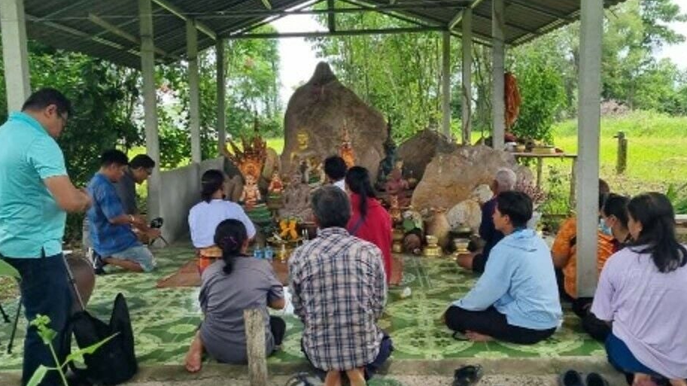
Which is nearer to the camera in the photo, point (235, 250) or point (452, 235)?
point (235, 250)

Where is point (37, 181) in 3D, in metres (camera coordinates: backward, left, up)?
(-3.22, 1.49, 0.05)

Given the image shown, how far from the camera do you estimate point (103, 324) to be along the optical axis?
143 inches

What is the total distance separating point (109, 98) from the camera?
1045cm

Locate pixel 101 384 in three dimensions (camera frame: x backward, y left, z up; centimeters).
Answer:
(-381, 140, -111)

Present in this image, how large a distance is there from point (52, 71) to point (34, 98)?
8.02 m

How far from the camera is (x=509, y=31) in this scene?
11.5 m

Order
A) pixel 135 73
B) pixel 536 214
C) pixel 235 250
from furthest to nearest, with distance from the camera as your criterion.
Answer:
pixel 135 73 > pixel 536 214 > pixel 235 250

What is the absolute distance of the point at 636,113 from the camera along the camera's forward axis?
26721mm

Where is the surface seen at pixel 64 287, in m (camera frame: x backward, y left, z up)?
(-3.42, 1.44, -0.49)

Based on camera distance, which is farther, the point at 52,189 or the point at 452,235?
the point at 452,235

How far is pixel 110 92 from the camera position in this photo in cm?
1046

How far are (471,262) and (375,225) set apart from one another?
138cm

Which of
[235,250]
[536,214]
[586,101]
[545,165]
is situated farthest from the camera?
[545,165]

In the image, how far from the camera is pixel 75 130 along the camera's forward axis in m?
9.91

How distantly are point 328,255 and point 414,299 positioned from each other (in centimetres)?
209

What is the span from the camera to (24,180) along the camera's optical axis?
319cm

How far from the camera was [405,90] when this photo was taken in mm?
16917

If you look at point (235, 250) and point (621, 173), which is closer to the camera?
point (235, 250)

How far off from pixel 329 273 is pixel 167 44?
937 centimetres

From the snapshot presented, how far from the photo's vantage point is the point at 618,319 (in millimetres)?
3569

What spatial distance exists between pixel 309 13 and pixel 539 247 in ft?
25.3

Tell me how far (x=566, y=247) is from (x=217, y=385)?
2864mm
